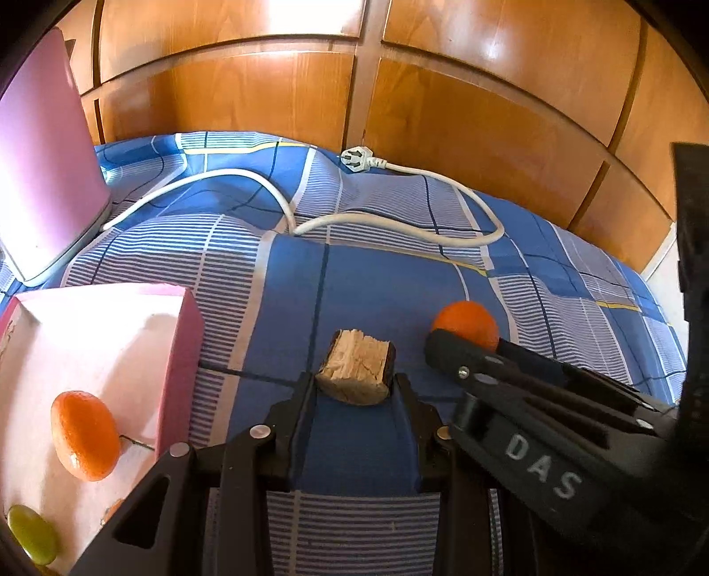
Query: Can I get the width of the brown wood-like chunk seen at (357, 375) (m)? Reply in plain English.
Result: The brown wood-like chunk seen at (357, 375) measures 0.029 meters across.
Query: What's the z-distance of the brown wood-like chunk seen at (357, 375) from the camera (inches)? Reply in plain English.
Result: Measured from the camera, the brown wood-like chunk seen at (357, 375) is 4.3 inches away.
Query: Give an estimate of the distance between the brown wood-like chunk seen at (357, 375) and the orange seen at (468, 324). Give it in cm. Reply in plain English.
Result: The brown wood-like chunk seen at (357, 375) and the orange seen at (468, 324) sit about 6.3 centimeters from each other.
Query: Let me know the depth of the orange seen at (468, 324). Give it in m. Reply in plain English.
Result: The camera is separated from the orange seen at (468, 324) by 0.129 meters.
